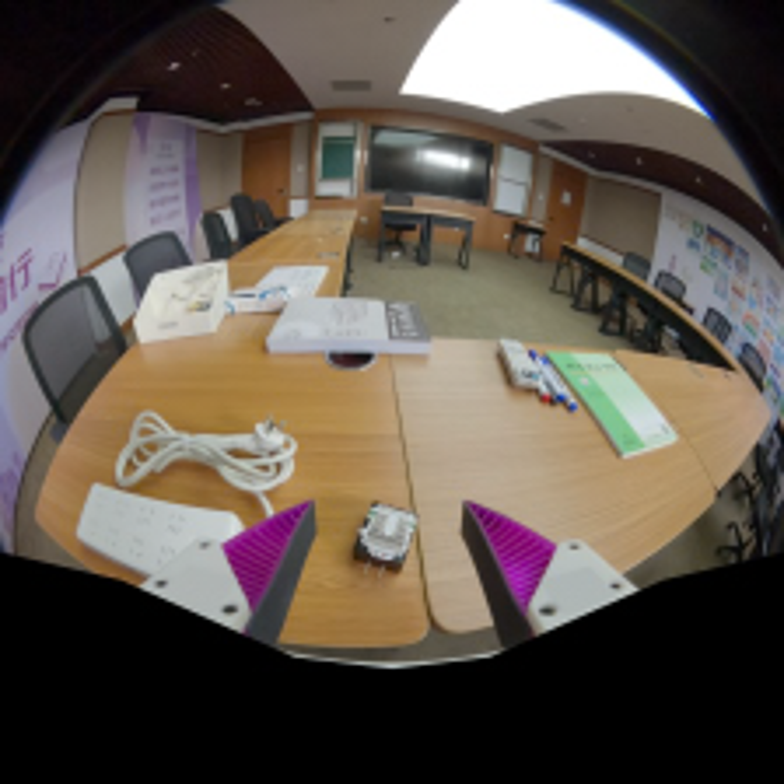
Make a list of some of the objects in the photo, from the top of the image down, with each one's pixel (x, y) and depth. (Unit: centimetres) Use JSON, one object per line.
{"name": "wooden door", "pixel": [267, 152], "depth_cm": 383.2}
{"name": "green chalkboard", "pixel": [337, 152], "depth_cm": 401.7}
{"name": "large black display screen", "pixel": [442, 166], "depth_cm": 430.7}
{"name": "whiteboard", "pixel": [509, 197], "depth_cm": 472.2}
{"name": "wooden door", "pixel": [565, 211], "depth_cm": 492.2}
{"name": "black mesh chair", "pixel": [243, 211], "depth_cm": 200.3}
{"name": "black mesh chair", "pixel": [264, 211], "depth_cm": 250.8}
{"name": "black desk", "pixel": [428, 218], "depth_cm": 332.3}
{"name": "black mesh chair", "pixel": [400, 229], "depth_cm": 387.8}
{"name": "black mesh chair", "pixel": [218, 239], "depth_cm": 157.6}
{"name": "white box", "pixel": [190, 299], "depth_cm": 53.4}
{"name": "black mesh chair", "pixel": [614, 306], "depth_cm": 265.7}
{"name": "thick white book", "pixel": [306, 323], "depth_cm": 54.1}
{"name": "white power strip", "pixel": [516, 358], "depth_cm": 50.6}
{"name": "green book", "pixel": [628, 418], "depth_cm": 41.5}
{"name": "small black electronic component", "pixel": [386, 533], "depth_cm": 24.2}

